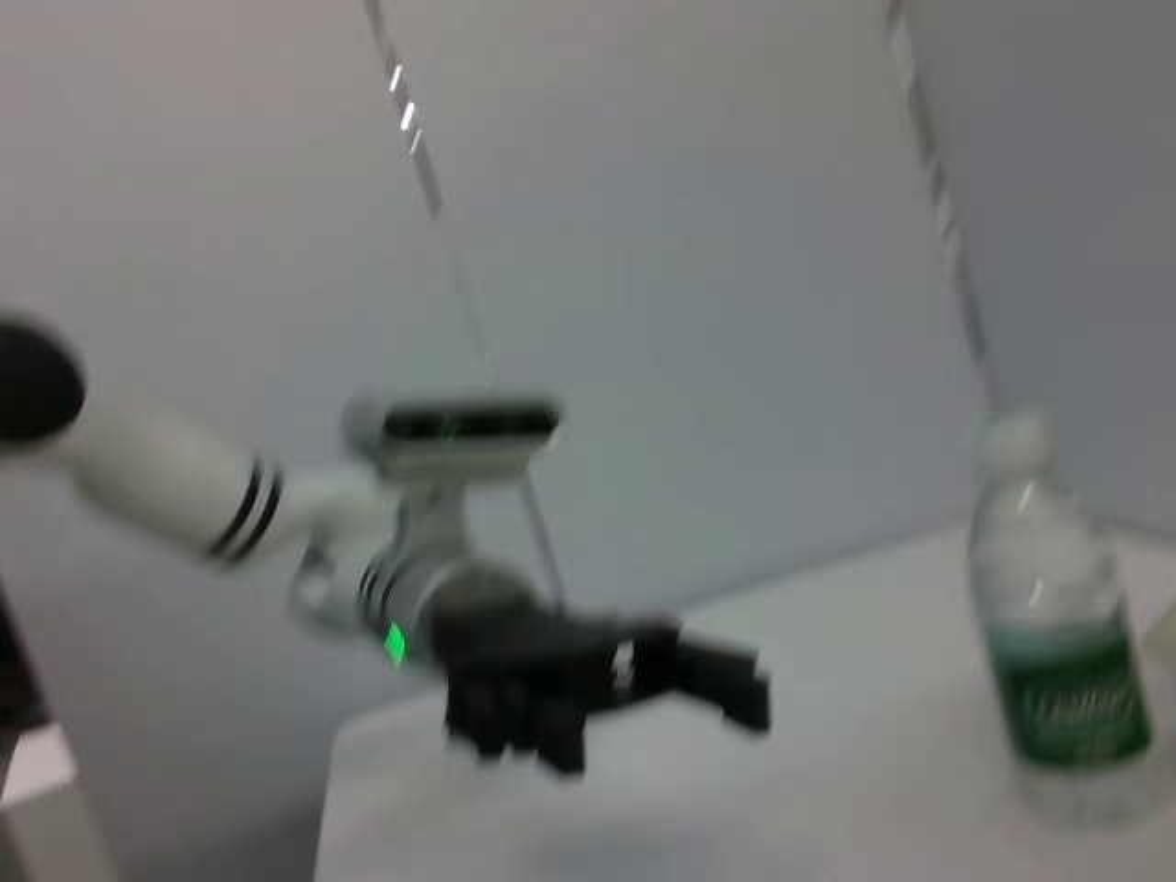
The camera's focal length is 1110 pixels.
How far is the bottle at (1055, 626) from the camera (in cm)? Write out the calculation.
True span ≈ 17.5 cm
Opposite edges: (1006, 416), (1101, 823)
Span in pixels = √((1101 - 1006)² + (823 - 416)²) = 418 px
Depth = focal length · true span / span in pixels = 1110 · 17.5 / 418 = 46.5 cm
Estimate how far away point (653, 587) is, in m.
0.922
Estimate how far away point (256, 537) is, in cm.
57.6
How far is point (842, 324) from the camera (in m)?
0.927
